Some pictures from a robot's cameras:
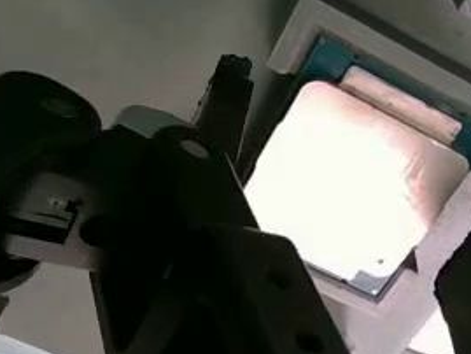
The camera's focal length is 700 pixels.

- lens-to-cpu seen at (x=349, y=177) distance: 15.6 cm
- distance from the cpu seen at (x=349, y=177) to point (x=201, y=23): 4.8 cm
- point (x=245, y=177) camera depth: 16.3 cm
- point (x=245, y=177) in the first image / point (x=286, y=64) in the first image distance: 2.9 cm
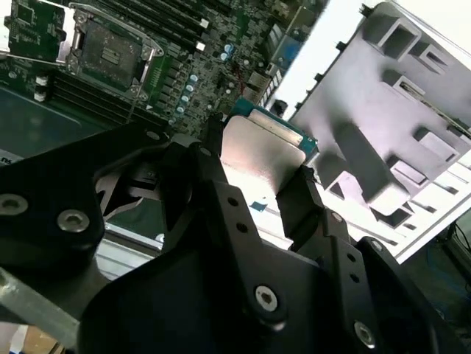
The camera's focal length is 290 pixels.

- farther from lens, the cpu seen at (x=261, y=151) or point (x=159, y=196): the cpu seen at (x=261, y=151)
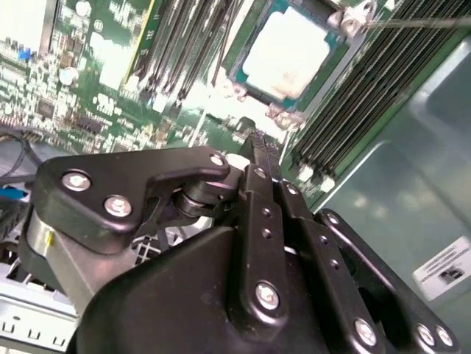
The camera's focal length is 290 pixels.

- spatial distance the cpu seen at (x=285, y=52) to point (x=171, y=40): 7.1 cm
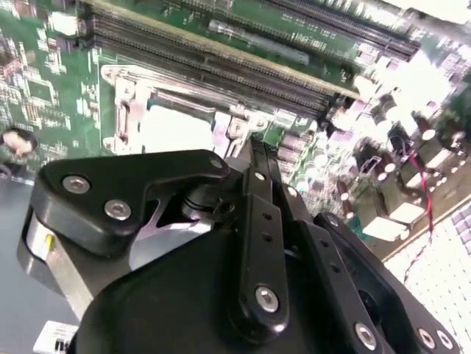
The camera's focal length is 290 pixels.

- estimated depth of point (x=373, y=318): 8.9 cm
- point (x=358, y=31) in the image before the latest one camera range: 17.7 cm
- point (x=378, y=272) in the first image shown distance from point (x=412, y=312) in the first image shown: 3.2 cm
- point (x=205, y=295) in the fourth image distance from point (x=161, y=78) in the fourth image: 13.4 cm
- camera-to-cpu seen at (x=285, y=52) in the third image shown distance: 17.8 cm
